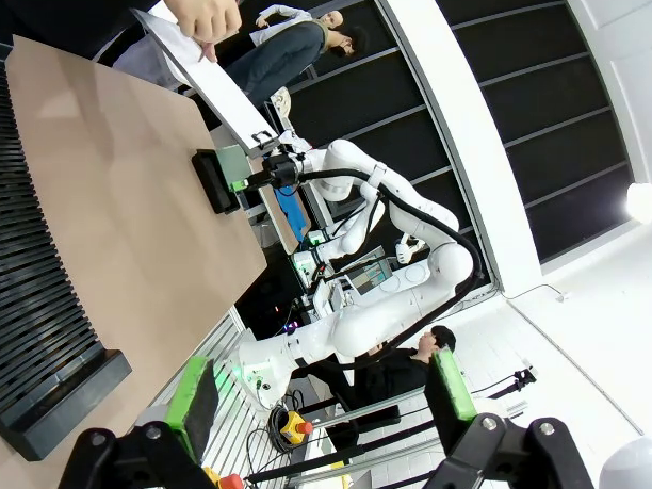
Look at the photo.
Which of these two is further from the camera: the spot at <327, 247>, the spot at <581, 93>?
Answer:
the spot at <581, 93>
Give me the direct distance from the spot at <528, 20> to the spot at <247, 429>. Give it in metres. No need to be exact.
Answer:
approx. 5.8 m
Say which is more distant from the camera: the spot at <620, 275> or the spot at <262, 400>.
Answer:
the spot at <620, 275>
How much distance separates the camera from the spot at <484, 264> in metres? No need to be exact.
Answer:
approx. 5.0 m
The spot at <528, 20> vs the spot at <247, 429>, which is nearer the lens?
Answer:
the spot at <247, 429>
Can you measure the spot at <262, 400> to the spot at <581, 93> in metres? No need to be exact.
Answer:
approx. 5.7 m
